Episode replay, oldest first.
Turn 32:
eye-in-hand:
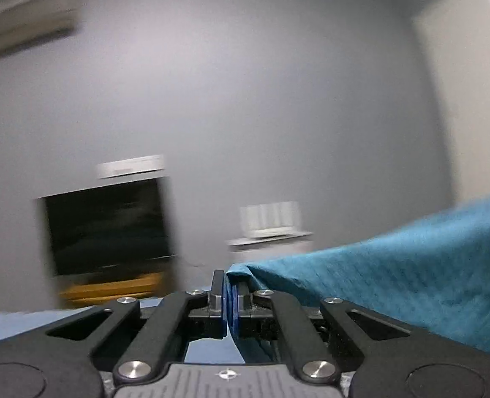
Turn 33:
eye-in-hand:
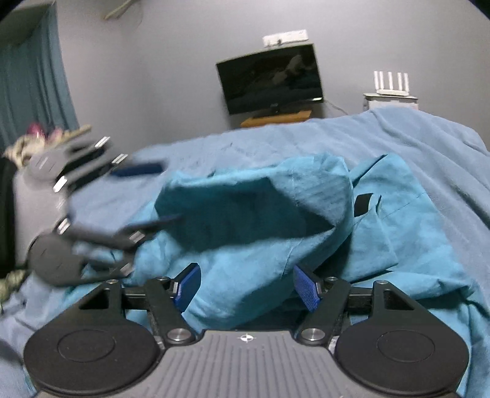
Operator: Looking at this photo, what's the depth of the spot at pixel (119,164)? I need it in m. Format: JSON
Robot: {"result_m": 0.22}
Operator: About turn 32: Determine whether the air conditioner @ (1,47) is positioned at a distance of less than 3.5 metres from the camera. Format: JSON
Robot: {"result": true}
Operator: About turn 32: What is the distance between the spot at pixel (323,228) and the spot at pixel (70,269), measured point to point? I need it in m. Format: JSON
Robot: {"result_m": 1.56}
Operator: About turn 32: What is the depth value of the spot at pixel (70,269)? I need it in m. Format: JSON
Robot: {"result_m": 1.63}
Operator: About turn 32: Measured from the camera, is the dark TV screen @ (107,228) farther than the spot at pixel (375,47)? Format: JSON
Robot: {"result": false}
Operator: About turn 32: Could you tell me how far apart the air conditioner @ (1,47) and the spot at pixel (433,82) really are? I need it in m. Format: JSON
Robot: {"result_m": 3.47}
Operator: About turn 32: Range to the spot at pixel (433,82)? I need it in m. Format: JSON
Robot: {"result_m": 2.23}
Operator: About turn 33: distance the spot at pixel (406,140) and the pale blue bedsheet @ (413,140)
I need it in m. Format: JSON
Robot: {"result_m": 0.03}
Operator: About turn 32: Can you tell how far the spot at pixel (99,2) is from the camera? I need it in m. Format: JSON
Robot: {"result_m": 1.89}
